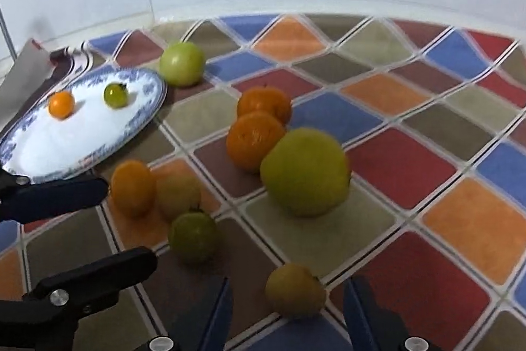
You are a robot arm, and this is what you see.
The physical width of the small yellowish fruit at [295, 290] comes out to 2.9 centimeters.
